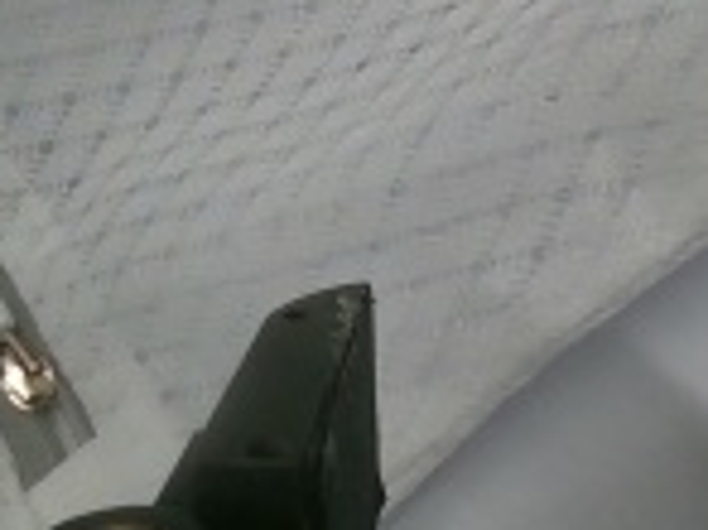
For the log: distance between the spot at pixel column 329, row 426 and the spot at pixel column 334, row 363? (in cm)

0.9

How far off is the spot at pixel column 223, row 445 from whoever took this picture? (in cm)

7.6

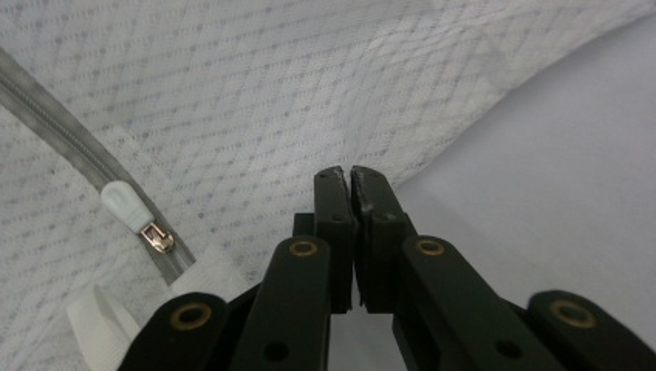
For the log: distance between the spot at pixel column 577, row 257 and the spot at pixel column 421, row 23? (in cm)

12.2

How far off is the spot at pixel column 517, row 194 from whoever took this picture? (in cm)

14.2

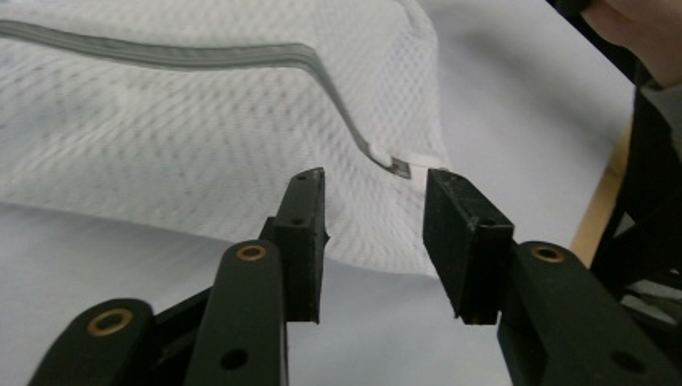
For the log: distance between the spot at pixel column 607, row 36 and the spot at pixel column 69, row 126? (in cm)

39.1

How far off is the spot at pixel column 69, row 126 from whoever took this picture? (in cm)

15.1

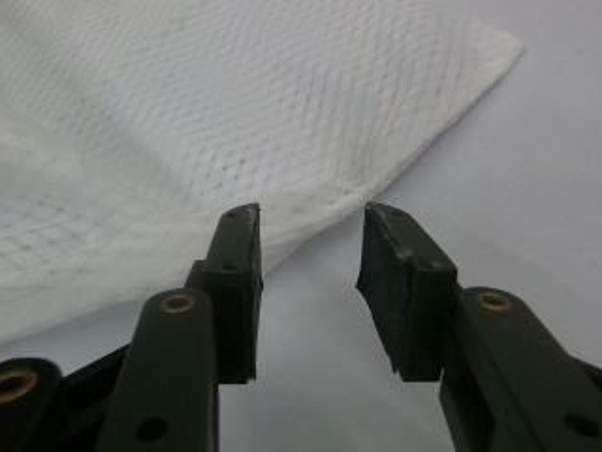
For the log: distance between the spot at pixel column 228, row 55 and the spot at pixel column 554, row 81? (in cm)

14.2

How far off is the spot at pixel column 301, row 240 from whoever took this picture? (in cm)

13.6

